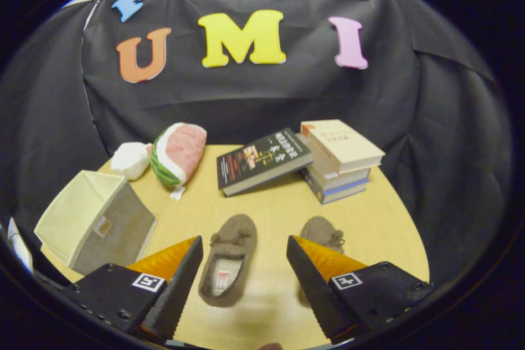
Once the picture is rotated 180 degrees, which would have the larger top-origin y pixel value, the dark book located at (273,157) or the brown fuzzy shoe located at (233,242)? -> The dark book.
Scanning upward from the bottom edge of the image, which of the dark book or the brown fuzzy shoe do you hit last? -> The dark book.
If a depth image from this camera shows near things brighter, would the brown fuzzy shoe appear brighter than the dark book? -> Yes.
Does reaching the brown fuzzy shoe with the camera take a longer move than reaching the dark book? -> No.
